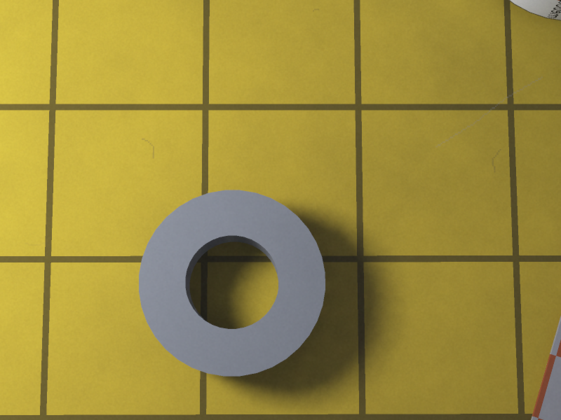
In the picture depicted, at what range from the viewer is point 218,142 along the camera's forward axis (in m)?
0.38

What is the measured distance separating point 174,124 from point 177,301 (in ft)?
0.23

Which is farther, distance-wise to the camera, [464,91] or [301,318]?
[464,91]

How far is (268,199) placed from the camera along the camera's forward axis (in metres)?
0.35

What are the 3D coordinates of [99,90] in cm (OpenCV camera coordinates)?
(-6.7, -4.4, 38.0)

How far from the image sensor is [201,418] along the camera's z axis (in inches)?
14.30

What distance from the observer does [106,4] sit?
385 millimetres

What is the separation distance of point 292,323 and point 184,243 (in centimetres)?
4.6

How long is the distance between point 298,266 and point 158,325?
0.05 metres

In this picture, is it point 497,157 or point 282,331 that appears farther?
point 497,157

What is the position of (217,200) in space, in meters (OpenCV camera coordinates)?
(-0.022, -0.003, 0.355)

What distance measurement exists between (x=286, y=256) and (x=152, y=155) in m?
0.07

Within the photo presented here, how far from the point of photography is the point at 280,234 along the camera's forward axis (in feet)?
1.16

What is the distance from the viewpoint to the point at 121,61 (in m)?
0.38

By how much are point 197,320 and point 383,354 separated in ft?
0.23

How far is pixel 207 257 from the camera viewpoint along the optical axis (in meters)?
0.37

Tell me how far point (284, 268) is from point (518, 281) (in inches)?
3.42

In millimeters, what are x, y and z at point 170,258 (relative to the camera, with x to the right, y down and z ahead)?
(-38, 17, 352)

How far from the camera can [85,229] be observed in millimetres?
373

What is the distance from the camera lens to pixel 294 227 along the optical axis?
35.4cm
